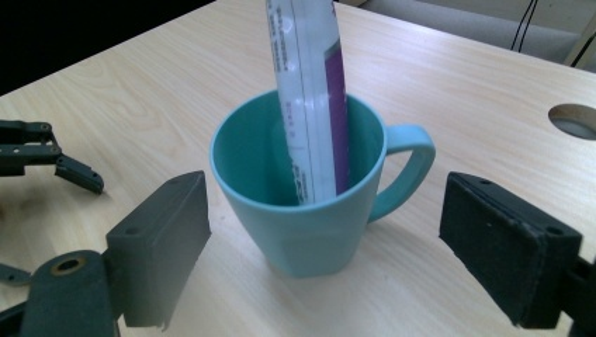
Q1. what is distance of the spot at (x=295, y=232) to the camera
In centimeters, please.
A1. About 14.2 centimetres

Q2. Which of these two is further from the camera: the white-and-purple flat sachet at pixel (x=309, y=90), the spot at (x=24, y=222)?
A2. The spot at (x=24, y=222)

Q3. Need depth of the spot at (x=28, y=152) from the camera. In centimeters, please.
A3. About 23.8 centimetres

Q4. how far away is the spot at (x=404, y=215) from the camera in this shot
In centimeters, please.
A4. About 23.0 centimetres

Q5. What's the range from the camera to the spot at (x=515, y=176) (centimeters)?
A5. About 24.3 centimetres

